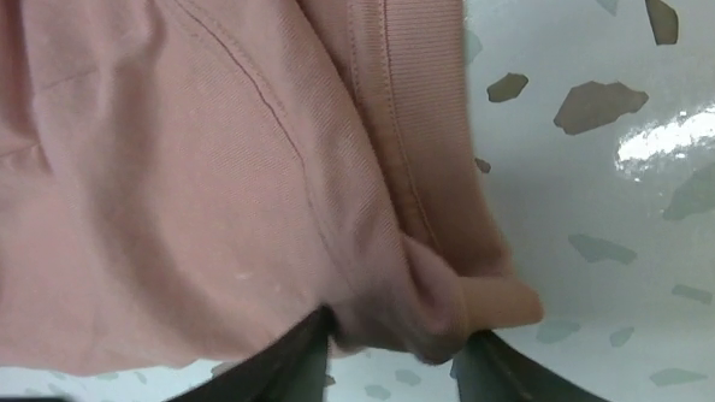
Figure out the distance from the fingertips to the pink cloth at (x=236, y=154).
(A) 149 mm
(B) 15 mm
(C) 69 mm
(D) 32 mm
(C)
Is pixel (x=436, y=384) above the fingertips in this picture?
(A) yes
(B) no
(B)
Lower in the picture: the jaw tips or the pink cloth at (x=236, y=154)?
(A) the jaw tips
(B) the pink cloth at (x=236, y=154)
(A)
